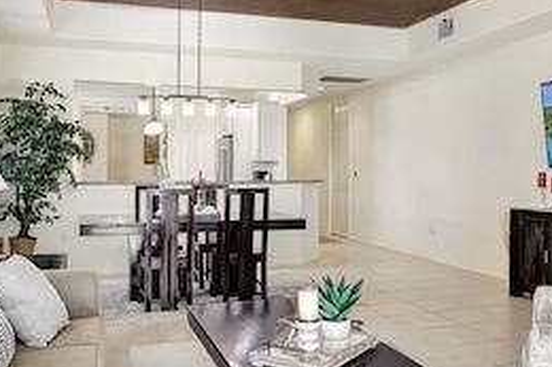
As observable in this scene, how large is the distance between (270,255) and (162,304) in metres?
2.58

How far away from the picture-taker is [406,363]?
2.32m

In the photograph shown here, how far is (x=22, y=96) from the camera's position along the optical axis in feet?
21.3

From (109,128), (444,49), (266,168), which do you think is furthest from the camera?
(109,128)

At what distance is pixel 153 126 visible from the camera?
21.5ft

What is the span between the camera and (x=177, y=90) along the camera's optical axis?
7034mm

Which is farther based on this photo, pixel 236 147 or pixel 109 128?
pixel 109 128

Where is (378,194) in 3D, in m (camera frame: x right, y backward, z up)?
(1.59, -9.11, -0.16)

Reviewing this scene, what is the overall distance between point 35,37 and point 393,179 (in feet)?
16.7

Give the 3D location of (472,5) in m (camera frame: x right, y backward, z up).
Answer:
(1.98, -5.90, 1.79)

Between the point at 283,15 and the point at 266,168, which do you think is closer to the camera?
the point at 283,15

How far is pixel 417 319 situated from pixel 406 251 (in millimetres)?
3652

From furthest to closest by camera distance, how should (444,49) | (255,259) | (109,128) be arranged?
(109,128), (444,49), (255,259)

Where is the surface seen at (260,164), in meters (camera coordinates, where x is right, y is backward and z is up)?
(-0.20, -8.07, 0.26)

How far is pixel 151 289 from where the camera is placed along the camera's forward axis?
5028 mm

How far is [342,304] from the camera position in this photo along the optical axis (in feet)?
7.84

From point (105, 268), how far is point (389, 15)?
13.8ft

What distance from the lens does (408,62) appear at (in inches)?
286

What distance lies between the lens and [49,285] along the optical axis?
2.93 meters

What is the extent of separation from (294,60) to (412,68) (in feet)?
5.41

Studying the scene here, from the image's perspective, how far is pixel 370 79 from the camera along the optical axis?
8.54 meters

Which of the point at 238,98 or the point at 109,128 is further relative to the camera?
the point at 109,128

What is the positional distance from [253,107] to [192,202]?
3117 millimetres
